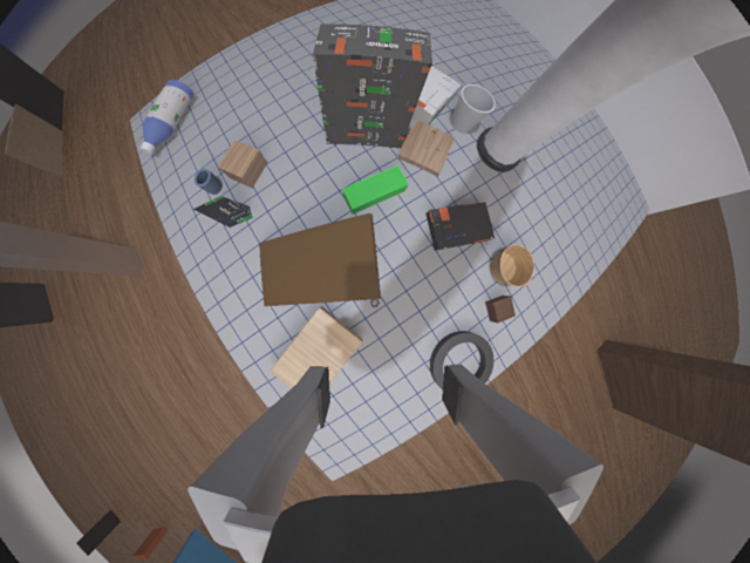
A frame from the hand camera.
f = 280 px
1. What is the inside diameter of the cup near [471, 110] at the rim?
5.6 centimetres
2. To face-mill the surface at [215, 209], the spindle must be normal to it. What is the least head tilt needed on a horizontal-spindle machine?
0°
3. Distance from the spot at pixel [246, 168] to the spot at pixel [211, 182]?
6.7 centimetres
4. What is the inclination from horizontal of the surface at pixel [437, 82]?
0°
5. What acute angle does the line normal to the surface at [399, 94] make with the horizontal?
0°
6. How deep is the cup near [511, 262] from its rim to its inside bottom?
4.4 centimetres
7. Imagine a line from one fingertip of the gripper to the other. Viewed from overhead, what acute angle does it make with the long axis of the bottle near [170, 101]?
72°
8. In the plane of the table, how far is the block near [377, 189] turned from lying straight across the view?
26°
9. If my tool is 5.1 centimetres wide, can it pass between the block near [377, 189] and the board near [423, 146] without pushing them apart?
no
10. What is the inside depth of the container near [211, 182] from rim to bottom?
4.5 centimetres
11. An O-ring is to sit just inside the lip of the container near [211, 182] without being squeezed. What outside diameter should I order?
2.4 centimetres
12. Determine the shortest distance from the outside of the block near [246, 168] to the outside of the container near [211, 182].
1.4 centimetres
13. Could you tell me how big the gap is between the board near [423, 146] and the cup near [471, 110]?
2.5 centimetres
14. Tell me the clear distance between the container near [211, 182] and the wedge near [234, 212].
4.7 centimetres
